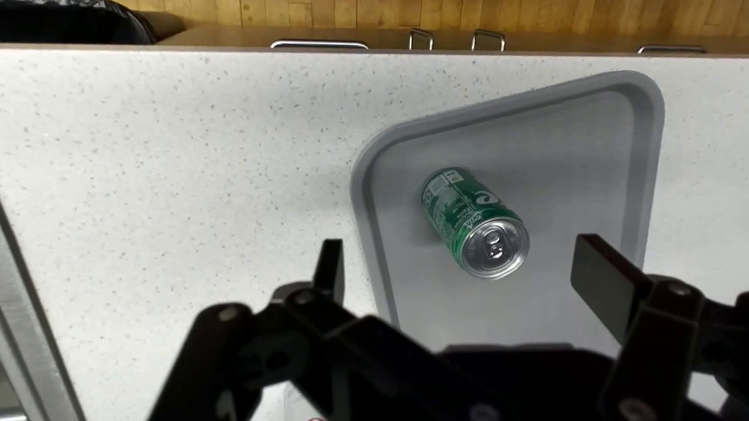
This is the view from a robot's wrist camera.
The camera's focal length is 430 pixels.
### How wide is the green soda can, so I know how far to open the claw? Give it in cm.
Roughly 5.3 centimeters.

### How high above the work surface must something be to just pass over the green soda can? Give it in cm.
It reaches 10.6 centimeters.

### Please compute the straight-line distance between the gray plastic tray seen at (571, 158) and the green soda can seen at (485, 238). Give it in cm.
17.2 centimeters or so.

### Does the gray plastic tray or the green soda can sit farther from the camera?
The gray plastic tray is deeper.

